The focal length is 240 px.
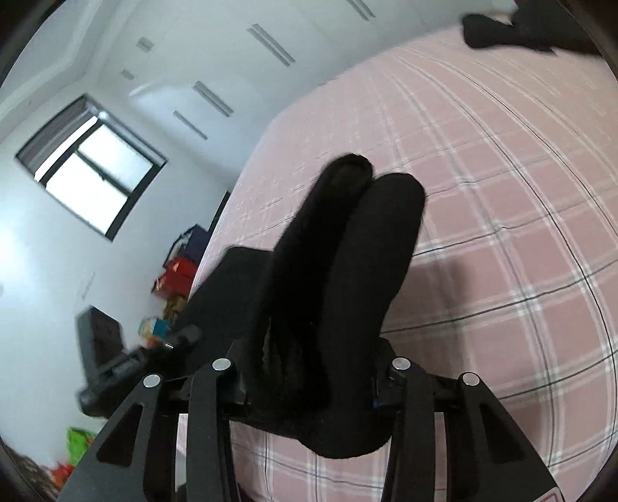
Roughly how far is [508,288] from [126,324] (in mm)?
2312

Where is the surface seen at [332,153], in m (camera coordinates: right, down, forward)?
(0.051, -0.239, 0.503)

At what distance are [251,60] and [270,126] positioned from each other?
1.036 metres

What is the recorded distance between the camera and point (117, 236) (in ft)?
5.228

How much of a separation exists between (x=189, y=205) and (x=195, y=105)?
1.063 m

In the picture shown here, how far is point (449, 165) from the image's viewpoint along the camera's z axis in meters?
0.277

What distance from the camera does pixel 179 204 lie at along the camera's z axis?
7.029 feet

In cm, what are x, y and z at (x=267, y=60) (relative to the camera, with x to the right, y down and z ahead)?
(-35.5, -164.3, 142.0)

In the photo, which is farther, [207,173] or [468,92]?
[207,173]

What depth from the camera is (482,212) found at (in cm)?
21.8

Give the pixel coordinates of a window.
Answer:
(93, 166)

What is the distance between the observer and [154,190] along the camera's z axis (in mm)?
1932

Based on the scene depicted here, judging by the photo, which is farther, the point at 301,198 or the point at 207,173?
the point at 207,173

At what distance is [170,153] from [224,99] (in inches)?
34.82

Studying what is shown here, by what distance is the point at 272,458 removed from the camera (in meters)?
0.225

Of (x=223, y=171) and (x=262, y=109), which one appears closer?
(x=262, y=109)

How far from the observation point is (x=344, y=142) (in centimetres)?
49.6

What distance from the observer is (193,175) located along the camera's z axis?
2299 mm
